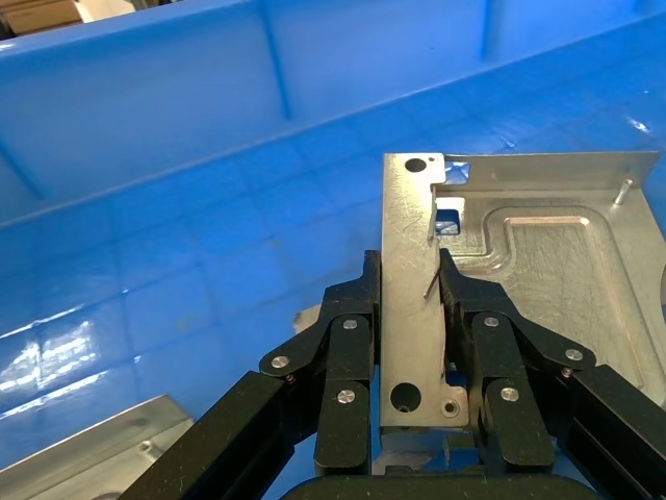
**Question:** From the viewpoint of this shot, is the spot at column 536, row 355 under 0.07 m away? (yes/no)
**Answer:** No.

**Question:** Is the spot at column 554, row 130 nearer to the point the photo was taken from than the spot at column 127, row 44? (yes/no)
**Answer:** No.

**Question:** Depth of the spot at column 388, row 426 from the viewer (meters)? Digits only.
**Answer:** 0.125

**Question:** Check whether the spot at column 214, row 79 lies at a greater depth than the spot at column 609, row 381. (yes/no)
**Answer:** Yes.

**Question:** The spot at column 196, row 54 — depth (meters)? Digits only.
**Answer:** 0.210

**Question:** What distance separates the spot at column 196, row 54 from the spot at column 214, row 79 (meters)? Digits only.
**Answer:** 0.014

